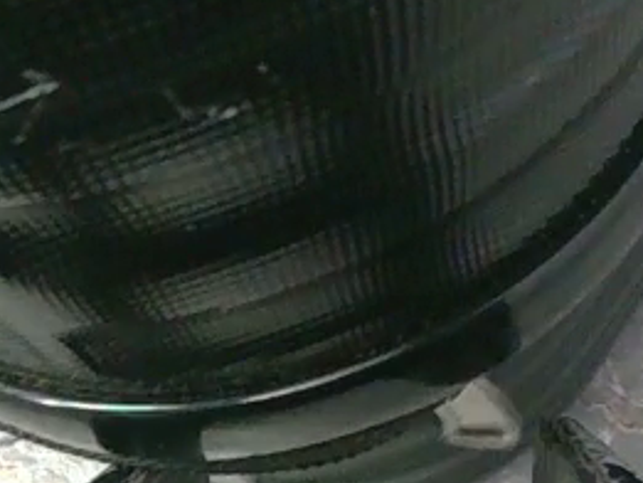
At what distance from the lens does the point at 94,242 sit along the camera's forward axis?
0.258ft

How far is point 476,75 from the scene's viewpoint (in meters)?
0.07

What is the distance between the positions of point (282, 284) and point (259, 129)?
0.054ft

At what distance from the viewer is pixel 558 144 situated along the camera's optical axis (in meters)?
0.09

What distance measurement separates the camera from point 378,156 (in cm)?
7.6

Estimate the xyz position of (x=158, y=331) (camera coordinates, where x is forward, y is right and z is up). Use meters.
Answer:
(0.087, -0.013, -0.007)

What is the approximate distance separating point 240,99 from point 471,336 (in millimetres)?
39

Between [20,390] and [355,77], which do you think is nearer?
[355,77]

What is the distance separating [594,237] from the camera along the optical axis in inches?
4.01

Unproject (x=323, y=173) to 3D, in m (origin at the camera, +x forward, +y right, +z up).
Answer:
(0.075, 0.000, 0.005)

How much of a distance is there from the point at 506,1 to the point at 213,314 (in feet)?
0.11

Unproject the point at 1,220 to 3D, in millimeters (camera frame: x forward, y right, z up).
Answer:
(78, -23, 1)

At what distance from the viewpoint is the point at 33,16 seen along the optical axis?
0.205ft

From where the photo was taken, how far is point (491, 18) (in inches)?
2.84

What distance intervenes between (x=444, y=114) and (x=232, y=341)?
0.03 meters

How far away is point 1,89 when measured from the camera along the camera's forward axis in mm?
67

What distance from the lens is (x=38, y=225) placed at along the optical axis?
3.05 inches

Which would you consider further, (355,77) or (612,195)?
(612,195)

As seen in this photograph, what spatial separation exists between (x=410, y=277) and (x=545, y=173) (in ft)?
0.05

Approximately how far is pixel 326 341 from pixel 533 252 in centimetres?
2.0
